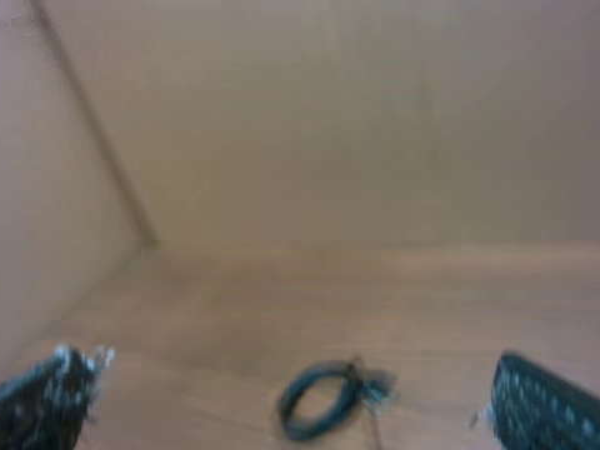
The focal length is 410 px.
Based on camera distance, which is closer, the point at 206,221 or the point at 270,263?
the point at 270,263

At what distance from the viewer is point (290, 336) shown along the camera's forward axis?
0.722m

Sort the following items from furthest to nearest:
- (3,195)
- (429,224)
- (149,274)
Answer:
1. (149,274)
2. (3,195)
3. (429,224)

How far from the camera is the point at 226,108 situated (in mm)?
843

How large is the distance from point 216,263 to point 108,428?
1.539ft

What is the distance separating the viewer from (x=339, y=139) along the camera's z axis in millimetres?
770

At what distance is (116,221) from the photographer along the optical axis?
1168mm

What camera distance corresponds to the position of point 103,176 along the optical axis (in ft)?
3.715

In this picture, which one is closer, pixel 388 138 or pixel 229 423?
pixel 229 423

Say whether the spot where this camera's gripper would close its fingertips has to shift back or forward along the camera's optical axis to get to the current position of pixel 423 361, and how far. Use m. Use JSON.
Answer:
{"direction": "forward", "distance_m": 0.497}

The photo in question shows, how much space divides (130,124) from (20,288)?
466 mm

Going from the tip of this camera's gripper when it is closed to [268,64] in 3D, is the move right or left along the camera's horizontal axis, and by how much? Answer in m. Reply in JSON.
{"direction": "left", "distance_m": 0.059}

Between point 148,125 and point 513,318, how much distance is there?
86.2 centimetres

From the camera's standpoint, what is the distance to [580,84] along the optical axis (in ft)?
1.858

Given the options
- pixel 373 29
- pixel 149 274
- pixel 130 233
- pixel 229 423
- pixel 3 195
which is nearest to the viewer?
pixel 229 423

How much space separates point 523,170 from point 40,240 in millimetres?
1059

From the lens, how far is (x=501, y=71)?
600 millimetres

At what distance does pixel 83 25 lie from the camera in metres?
0.911

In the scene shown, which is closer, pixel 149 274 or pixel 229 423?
pixel 229 423

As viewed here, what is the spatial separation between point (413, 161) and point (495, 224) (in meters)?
0.184

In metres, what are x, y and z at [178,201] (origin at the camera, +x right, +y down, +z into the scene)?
(-0.317, -0.060, 1.054)

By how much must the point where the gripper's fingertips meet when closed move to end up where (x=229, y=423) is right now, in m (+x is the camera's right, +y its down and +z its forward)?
(-0.103, 0.257, 0.500)

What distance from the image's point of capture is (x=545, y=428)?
0.077 m

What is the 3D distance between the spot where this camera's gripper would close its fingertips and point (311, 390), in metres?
0.554

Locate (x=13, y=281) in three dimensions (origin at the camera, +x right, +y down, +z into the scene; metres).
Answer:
(-0.664, 0.132, 0.927)

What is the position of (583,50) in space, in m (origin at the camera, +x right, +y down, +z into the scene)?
(0.385, -0.237, 0.546)

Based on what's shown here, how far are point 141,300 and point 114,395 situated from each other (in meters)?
0.300
